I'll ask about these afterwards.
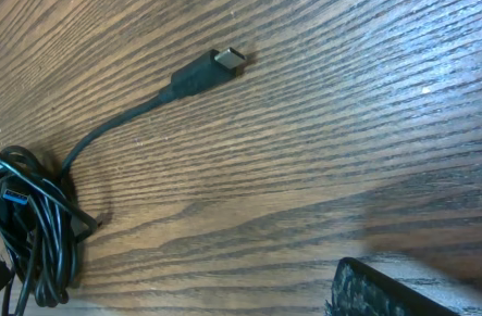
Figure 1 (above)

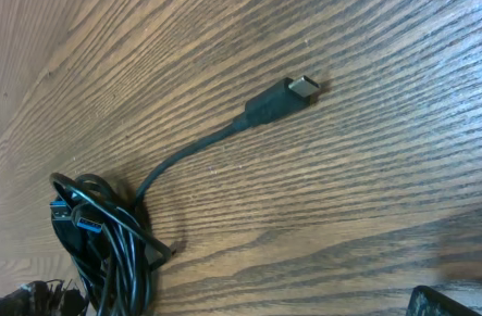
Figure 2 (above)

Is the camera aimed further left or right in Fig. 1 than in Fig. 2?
Right
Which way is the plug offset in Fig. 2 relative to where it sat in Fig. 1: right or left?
Right
